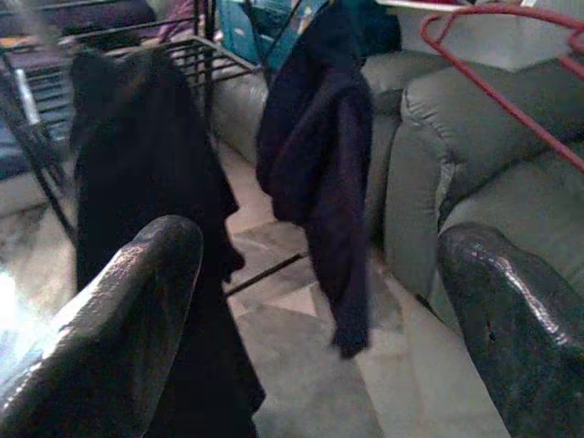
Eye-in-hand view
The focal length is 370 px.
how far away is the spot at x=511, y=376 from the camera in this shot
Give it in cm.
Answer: about 6.9 cm
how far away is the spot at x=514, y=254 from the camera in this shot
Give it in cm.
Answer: about 7.5 cm
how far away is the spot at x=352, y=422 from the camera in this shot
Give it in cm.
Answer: about 81.1 cm
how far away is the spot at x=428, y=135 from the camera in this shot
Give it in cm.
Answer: about 72.6 cm
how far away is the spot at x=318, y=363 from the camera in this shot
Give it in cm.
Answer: about 90.7 cm
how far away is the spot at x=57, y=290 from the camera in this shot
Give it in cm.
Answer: about 104.7 cm
